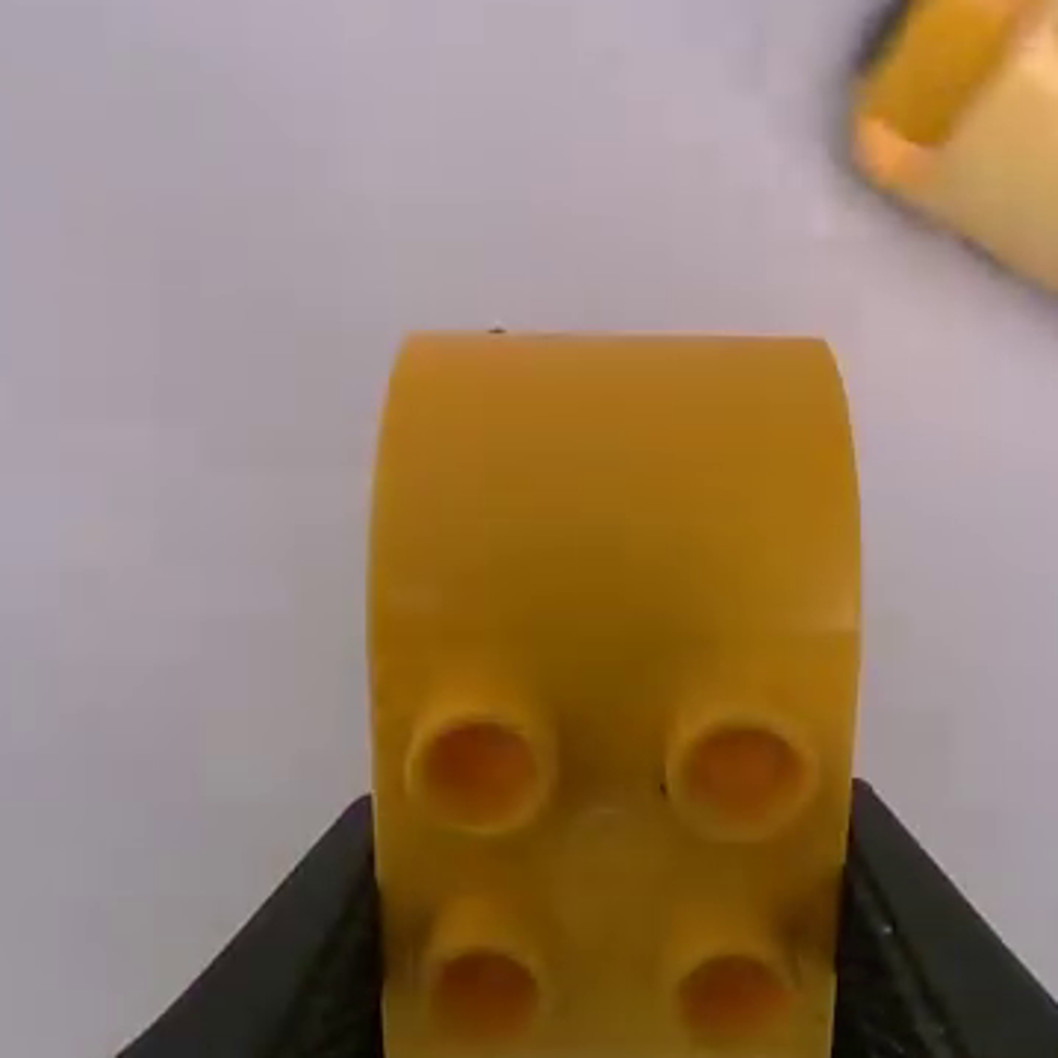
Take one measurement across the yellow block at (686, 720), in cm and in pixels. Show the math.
Actual size ≈ 3.1 cm
Opposite edges: (372, 720), (856, 720)
Apparent size = 856 - 372 = 484 px
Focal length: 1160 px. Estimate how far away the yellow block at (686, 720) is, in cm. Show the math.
Distance from the camera = focal length × actual size / apparent size = 1160 × 3.1 / 484 = 7.4 cm
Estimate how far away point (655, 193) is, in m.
0.173
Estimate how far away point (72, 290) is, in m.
0.187
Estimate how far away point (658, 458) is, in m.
0.075
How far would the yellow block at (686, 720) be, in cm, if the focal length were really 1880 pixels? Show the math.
Distance from the camera = focal length × actual size / apparent size = 1880 × 3.1 / 484 = 12.0 cm
